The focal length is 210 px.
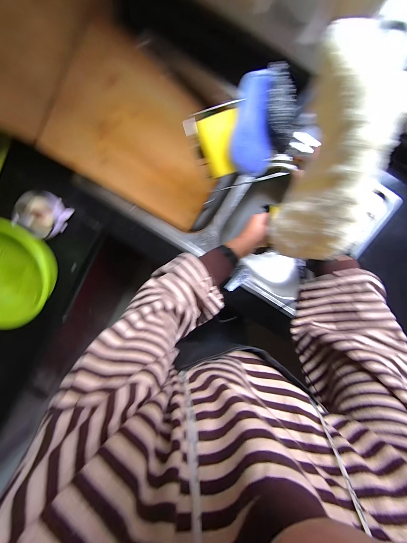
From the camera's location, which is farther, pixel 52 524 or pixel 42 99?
pixel 42 99

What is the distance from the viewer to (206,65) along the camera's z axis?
55.0 centimetres

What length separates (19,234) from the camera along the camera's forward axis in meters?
0.51

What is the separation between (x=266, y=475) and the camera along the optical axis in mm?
144

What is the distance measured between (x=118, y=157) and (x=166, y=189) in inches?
5.69

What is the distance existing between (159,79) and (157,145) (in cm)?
14.6

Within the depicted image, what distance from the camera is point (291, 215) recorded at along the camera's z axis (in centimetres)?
26.5

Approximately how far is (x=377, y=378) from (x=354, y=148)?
271mm

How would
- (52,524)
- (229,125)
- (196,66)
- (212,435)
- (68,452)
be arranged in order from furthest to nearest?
(196,66), (229,125), (212,435), (68,452), (52,524)

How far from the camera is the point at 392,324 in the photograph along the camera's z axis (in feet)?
1.05

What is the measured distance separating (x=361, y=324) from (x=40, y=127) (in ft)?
2.48

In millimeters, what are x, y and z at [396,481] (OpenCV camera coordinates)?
(173, 188, 192)

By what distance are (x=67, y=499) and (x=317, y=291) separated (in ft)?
1.27

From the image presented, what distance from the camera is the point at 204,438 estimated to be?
0.593 feet

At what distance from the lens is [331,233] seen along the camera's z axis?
248 mm

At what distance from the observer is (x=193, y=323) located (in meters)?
0.43

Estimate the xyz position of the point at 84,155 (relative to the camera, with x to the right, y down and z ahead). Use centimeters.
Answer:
(-29.7, -28.8, 53.2)

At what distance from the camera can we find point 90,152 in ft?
1.75

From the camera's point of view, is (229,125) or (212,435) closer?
(212,435)

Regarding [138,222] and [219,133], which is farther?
[138,222]

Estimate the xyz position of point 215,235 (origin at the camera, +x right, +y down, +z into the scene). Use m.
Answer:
(0.031, -0.096, 0.571)

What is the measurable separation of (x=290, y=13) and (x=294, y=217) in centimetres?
39.9

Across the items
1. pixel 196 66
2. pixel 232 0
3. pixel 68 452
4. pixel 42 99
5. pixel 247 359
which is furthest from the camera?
pixel 196 66
